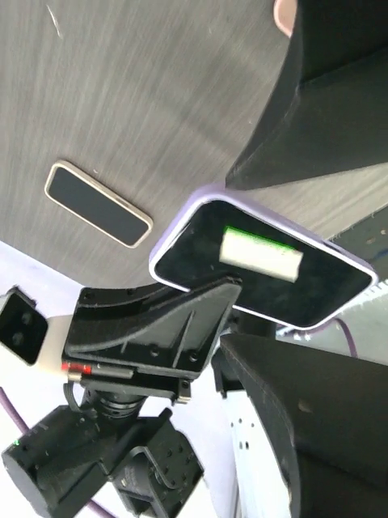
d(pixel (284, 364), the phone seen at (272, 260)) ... 9.8 cm.
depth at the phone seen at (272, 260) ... 19.8 cm.
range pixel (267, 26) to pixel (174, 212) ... 23.2 cm.
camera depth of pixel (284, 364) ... 10.9 cm.
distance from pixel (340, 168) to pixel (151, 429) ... 26.3 cm.
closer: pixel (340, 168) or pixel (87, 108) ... Pixel (340, 168).
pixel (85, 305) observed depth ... 23.1 cm.
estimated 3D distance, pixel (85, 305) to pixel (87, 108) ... 23.0 cm.
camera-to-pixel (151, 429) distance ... 27.8 cm.
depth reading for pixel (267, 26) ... 25.1 cm.
